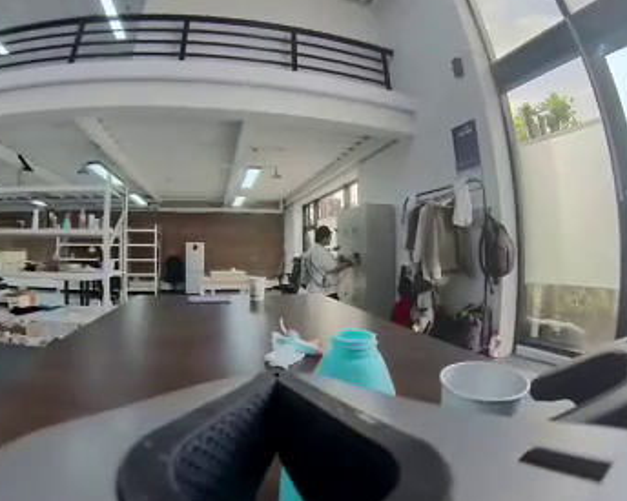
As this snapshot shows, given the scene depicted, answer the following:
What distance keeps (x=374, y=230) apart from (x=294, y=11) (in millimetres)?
2914

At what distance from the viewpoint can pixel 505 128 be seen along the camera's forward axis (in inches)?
86.66

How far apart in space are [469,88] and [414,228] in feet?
4.722

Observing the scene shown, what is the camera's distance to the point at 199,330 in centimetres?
60.3

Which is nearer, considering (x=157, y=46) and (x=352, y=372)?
(x=352, y=372)

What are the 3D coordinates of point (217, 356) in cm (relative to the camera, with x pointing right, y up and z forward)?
(-16.8, -19.4, 46.2)

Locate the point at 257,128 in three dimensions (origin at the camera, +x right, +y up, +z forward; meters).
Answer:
(-0.664, 1.528, 3.185)

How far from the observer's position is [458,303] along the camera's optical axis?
95.05 inches

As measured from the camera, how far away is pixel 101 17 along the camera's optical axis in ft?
6.236

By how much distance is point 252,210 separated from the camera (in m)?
5.691

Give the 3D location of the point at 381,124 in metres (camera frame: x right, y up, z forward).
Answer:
(0.793, 1.391, 2.913)

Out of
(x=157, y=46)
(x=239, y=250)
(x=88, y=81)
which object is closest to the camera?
(x=88, y=81)

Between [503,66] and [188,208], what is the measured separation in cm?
568.6

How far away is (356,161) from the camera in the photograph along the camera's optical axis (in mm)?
3976

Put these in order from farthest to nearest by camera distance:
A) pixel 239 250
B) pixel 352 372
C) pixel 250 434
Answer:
pixel 239 250 → pixel 352 372 → pixel 250 434

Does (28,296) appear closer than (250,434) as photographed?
No

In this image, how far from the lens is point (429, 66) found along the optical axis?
2.610 metres

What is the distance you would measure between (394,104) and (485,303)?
2253 millimetres

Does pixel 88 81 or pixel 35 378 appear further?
pixel 88 81

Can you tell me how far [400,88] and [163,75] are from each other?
2.714m

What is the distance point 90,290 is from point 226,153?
3.371 meters

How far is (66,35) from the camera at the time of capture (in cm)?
177.7

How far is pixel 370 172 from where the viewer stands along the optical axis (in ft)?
12.494
